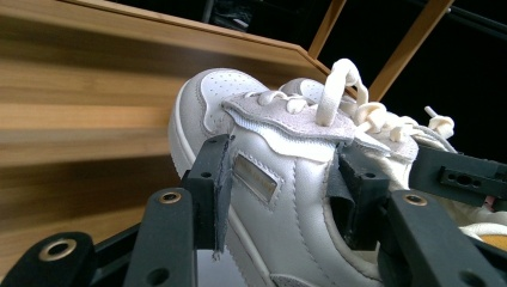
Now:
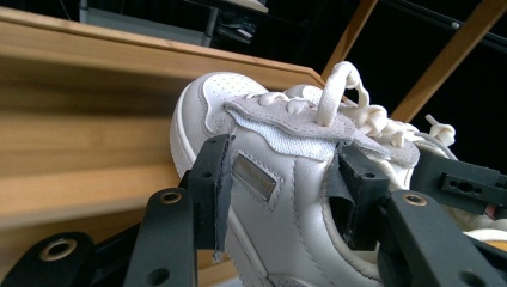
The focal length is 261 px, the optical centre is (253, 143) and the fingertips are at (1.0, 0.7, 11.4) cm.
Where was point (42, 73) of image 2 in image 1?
[37, 31]
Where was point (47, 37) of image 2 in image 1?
[40, 3]
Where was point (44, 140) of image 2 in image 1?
[41, 82]
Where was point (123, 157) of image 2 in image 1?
[113, 99]
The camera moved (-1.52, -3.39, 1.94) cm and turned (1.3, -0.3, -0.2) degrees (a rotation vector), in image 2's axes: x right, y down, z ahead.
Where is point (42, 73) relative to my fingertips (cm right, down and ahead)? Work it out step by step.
Match in image 1: (37, 31)
Lens distortion: small
Without the rotation = (37, 31) rotated by (-1.3, 0.3, 0.2) degrees = (42, 38)
Disparity in y = 38 − 73 = -35 px
Pixels from centre = 38 − 143 = -105 px
Depth = (focal length × move down − pixels from centre × move ahead) / disparity = (261 × (-3.39) − (-105) × 1.94) / (-35) = (-884.79 − (-203.7)) / (-35) = -681.09 / (-35) = 19.5 cm
Right of the camera ≈ -16.0 cm
Down from the camera ≈ -5.3 cm
From the fingertips = (right, down, depth) − fingertips = (-16.0, -5.3, 19.5) − (1.0, 0.7, 11.4) = (-17.0, -6.0, 8.1) cm
Between the fingers? no
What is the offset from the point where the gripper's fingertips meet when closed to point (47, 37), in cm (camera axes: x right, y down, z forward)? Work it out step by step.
Match in image 1: (40, 3)
Lens distortion: small
Without the rotation = (40, 3) rotated by (-1.3, 0.3, 0.2) degrees = (45, 10)
Disparity in y = 10 − 37 = -27 px
Pixels from centre = 10 − 143 = -133 px
Depth = (focal length × move down − pixels from centre × move ahead) / disparity = (261 × (-3.39) − (-133) × 1.94) / (-27) = (-884.79 − (-258.02)) / (-27) = -626.77 / (-27) = 23.2 cm
Right of the camera ≈ -18.6 cm
Down from the camera ≈ -9.6 cm
From the fingertips = (right, down, depth) − fingertips = (-18.6, -9.6, 23.2) − (1.0, 0.7, 11.4) = (-19.6, -10.3, 11.8) cm
Between the fingers? no
